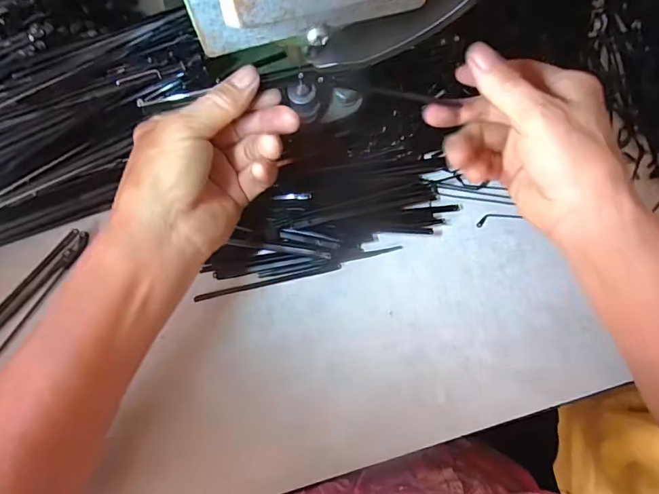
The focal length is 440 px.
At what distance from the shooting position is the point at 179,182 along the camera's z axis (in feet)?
0.698

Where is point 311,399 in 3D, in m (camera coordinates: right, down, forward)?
(-0.012, 0.100, 0.290)

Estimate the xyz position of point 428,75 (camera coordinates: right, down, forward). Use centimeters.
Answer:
(7.5, -12.9, 33.1)

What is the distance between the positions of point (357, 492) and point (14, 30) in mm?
360

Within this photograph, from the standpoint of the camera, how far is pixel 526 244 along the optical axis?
11.91 inches

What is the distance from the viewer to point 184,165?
0.704ft

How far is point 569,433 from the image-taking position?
2.654 ft

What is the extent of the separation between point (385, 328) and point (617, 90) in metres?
0.247

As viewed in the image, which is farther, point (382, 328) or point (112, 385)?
point (382, 328)

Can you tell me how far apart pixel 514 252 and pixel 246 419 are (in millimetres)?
213

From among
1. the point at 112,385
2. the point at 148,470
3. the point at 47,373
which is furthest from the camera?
the point at 148,470

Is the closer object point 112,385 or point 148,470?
point 112,385

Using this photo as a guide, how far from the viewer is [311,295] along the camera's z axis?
29.8cm

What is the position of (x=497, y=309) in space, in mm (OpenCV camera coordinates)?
(113, 42, 295)

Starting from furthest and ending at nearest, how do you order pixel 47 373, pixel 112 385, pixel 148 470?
pixel 148 470
pixel 112 385
pixel 47 373

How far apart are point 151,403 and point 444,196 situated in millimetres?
243

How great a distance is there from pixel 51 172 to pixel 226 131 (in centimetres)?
12.4

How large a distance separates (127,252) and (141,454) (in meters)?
0.147

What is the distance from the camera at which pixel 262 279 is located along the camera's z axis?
30.0 centimetres

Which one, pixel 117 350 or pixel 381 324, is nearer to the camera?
pixel 117 350

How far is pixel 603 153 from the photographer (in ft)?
0.700

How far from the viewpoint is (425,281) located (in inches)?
11.86

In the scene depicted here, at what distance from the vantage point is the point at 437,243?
1.008 ft
